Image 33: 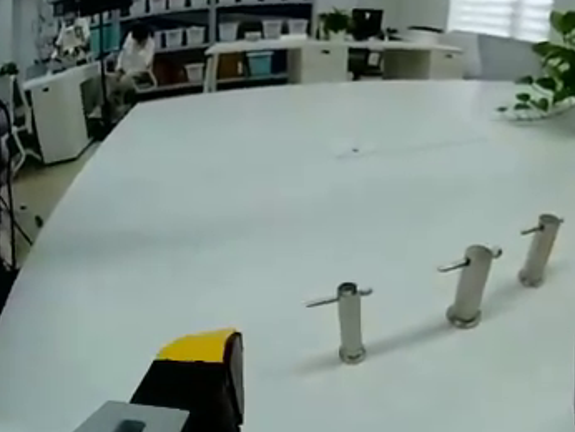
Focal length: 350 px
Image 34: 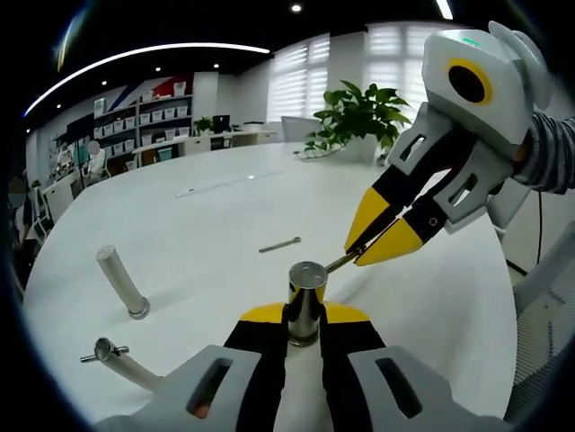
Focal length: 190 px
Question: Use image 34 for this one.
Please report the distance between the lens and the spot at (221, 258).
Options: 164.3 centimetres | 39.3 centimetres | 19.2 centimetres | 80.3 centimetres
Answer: 19.2 centimetres

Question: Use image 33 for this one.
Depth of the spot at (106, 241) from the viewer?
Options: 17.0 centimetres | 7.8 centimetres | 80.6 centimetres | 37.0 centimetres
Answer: 37.0 centimetres

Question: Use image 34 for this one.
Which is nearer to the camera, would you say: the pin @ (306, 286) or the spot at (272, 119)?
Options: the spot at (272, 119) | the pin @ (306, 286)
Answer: the pin @ (306, 286)

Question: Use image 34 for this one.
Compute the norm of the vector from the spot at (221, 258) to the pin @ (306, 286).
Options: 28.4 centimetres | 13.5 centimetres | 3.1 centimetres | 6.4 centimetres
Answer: 13.5 centimetres

